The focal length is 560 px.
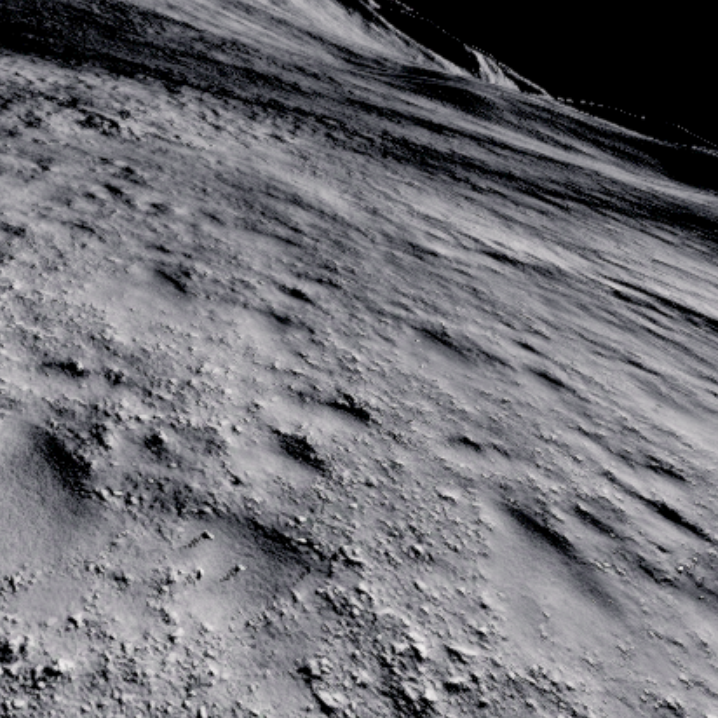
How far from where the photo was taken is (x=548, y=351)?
32.5 feet

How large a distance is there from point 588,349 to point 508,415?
4.54 m

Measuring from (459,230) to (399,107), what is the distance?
45.7 meters

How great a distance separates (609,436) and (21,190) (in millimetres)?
10384

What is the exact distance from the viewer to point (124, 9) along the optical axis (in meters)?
69.7

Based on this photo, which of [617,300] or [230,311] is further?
[617,300]

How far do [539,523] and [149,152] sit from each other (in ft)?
50.4

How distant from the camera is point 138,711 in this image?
9.60ft

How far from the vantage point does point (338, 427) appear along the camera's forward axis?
5.75m

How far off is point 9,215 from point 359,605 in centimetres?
812

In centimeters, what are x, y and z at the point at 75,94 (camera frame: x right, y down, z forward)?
(-1209, -1134, 2361)

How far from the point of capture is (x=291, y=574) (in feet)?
13.0

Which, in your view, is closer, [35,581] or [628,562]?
[35,581]

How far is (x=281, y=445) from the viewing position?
17.1 ft

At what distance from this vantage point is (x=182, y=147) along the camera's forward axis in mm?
18361

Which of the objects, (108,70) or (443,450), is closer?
(443,450)

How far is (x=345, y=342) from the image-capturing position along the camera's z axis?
7.74 metres

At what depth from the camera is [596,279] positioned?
17705 mm

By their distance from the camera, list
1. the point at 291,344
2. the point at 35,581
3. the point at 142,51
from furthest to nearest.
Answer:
the point at 142,51
the point at 291,344
the point at 35,581

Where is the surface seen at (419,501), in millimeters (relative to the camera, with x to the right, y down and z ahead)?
(546, 1263, 5061)

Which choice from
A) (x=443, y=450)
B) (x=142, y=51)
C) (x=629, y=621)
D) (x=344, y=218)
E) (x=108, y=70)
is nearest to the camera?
(x=629, y=621)

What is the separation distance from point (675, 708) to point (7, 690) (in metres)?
4.08

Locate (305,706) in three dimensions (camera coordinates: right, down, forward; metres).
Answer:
(-0.29, 1.92, 3.19)
